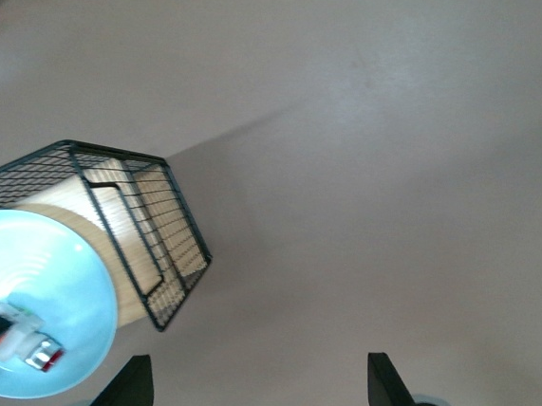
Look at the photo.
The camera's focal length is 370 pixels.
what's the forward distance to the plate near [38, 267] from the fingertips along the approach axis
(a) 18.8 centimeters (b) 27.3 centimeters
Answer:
a
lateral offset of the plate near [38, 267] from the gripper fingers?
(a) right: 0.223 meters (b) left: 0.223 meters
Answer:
b
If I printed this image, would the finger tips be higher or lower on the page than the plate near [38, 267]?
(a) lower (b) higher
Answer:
a
